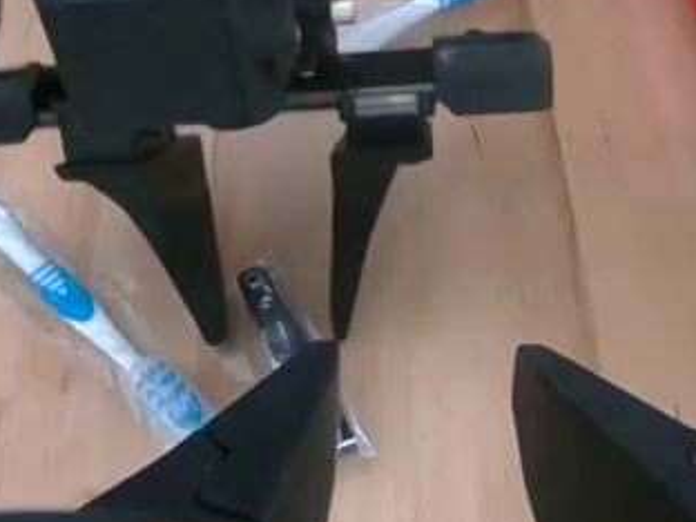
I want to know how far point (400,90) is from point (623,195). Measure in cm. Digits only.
10.5
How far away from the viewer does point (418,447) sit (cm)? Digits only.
23.5
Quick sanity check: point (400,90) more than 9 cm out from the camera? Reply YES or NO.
YES
